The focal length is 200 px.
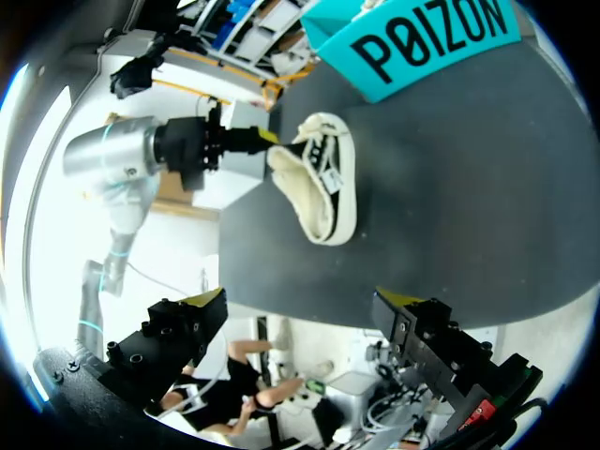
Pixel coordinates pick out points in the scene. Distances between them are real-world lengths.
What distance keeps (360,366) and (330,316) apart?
87.2cm

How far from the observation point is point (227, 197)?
2.281 feet

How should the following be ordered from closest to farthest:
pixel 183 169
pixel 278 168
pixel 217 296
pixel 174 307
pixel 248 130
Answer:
pixel 174 307 → pixel 217 296 → pixel 183 169 → pixel 248 130 → pixel 278 168

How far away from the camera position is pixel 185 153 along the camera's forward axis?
21.1 centimetres

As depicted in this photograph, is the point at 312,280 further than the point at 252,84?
No

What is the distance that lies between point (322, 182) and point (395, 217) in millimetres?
117

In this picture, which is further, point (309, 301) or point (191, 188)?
point (309, 301)

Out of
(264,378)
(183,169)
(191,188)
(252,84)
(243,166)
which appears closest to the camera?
(183,169)

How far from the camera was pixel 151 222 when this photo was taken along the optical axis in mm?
1254

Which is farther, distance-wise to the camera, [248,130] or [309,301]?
[309,301]

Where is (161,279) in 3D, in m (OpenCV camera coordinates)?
(-1.076, 0.444, 1.224)

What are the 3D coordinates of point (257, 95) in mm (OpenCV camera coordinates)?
(-512, -1502, 1968)

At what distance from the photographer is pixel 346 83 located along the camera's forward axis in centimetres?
37.0

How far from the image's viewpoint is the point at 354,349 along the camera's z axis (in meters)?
0.912

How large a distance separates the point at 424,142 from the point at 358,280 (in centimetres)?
23.4

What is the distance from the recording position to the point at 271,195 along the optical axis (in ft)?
1.749

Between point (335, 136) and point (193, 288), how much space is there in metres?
1.559

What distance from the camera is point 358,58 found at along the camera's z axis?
21.4 centimetres

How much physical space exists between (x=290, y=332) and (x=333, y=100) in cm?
161.3

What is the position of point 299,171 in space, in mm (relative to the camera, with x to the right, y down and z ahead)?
(-2, -90, 344)

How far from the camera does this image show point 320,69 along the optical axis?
0.458 metres

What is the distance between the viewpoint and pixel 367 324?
0.263 meters

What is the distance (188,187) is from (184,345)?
0.721ft
